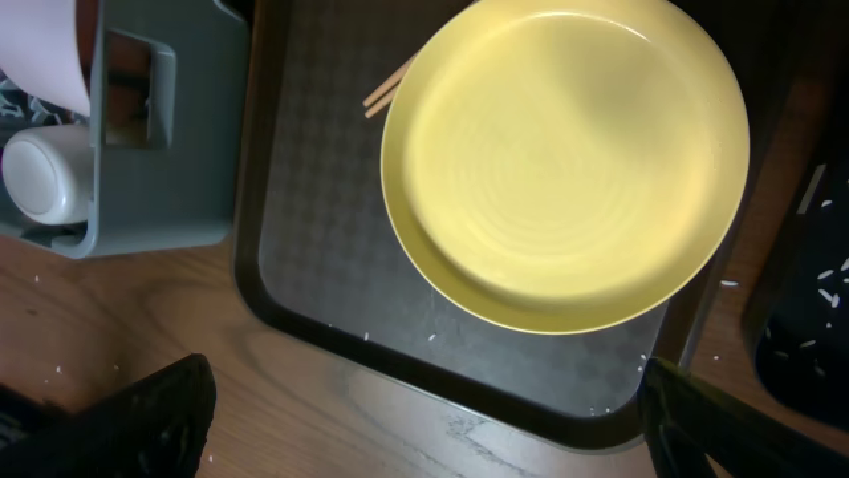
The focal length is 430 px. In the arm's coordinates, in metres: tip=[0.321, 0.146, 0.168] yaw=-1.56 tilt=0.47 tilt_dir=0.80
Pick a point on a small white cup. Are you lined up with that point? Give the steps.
Small white cup: pixel (48, 154)
Where the gripper would land: (520, 268)
Gap right in the picture ≈ -0.249 m
Gap up in the picture ≈ 0.065 m
Picture right, in the arm's axes = (cos(yaw), sin(yaw)) = (cos(-1.56), sin(-1.56)) = (0.011, -1.000)
Picture up, in the arm's axes = (-sin(yaw), cos(yaw)) = (1.000, 0.011)
Move = gap right * picture right + gap up * picture up = -0.249 * (0.011, -1.000) + 0.065 * (1.000, 0.011) = (0.062, 0.250) m
New position = tip + move = (0.321, 0.146) + (0.062, 0.250) = (0.383, 0.396) m
Length of the move = sqrt(0.062^2 + 0.250^2) = 0.258 m
Lined up (within 0.02 m)? 0.258 >= 0.02, so no
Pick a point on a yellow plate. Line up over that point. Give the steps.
Yellow plate: pixel (564, 163)
Where the gripper would land: (520, 268)
Gap right in the picture ≈ 0.024 m
Gap up in the picture ≈ 0.061 m
Picture right, in the arm's axes = (cos(yaw), sin(yaw)) = (cos(-1.56), sin(-1.56)) = (0.011, -1.000)
Picture up, in the arm's axes = (-sin(yaw), cos(yaw)) = (1.000, 0.011)
Move = gap right * picture right + gap up * picture up = 0.024 * (0.011, -1.000) + 0.061 * (1.000, 0.011) = (0.061, -0.023) m
New position = tip + move = (0.321, 0.146) + (0.061, -0.023) = (0.382, 0.123) m
Length of the move = sqrt(0.061^2 + (-0.023)^2) = 0.065 m
Lined up before the move (within 0.02 m)? 0.065 >= 0.02, so no
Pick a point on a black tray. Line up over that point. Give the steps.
Black tray: pixel (332, 284)
Where the gripper would land: (520, 268)
Gap right in the picture ≈ -0.130 m
Gap up in the picture ≈ -0.021 m
Picture right, in the arm's axes = (cos(yaw), sin(yaw)) = (cos(-1.56), sin(-1.56)) = (0.011, -1.000)
Picture up, in the arm's axes = (-sin(yaw), cos(yaw)) = (1.000, 0.011)
Move = gap right * picture right + gap up * picture up = -0.130 * (0.011, -1.000) + (-0.021) * (1.000, 0.011) = (-0.022, 0.130) m
New position = tip + move = (0.321, 0.146) + (-0.022, 0.130) = (0.299, 0.276) m
Length of the move = sqrt((-0.022)^2 + 0.130^2) = 0.132 m
Lined up before the move (within 0.02 m)? 0.132 >= 0.02, so no
